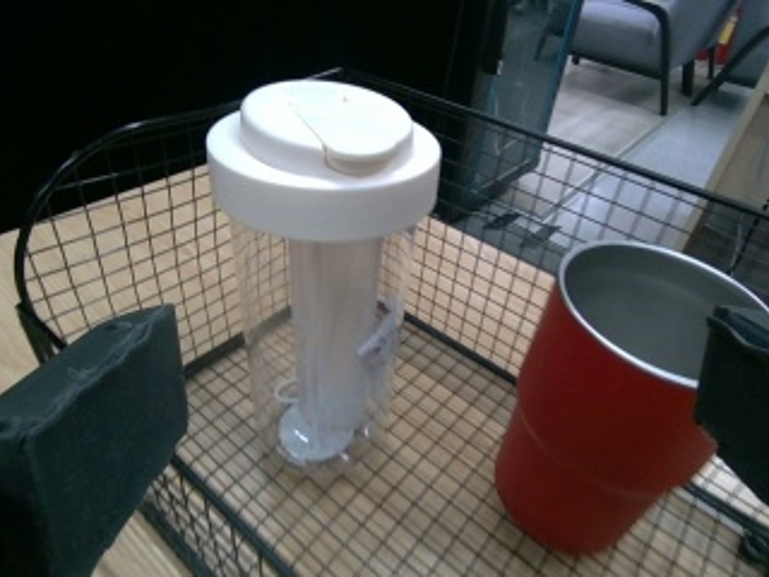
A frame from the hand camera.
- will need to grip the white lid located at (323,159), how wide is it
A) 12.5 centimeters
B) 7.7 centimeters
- B
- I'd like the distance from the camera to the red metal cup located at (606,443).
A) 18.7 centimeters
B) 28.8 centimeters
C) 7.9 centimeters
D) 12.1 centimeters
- A
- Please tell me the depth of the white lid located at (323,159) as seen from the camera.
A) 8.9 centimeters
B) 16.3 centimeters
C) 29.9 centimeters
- B
